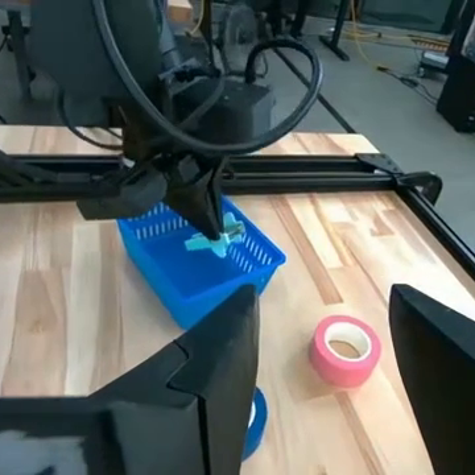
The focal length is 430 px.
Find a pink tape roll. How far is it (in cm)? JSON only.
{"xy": [343, 370], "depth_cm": 36.3}
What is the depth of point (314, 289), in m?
0.462
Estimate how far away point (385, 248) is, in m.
0.544
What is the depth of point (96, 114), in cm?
27.6
